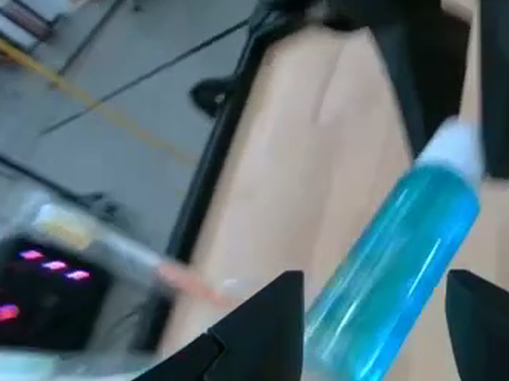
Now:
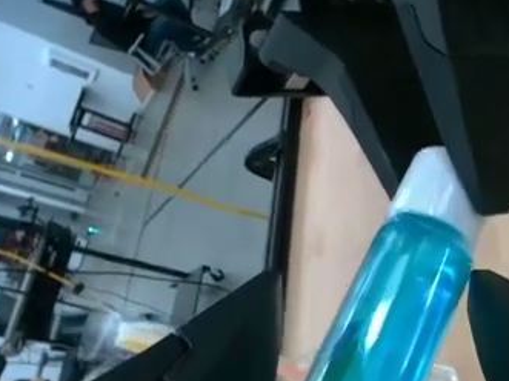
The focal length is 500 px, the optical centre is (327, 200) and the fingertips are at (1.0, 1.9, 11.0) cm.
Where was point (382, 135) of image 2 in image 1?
[420, 96]
